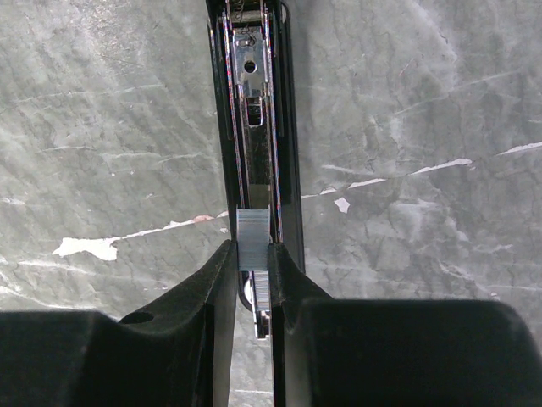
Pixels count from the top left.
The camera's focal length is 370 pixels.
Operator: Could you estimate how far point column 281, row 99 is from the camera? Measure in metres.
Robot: roughly 0.145 meters
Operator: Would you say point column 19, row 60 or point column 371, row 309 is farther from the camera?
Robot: point column 19, row 60
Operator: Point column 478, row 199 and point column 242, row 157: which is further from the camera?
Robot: point column 478, row 199
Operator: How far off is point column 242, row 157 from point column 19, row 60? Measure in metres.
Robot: roughly 0.104 meters
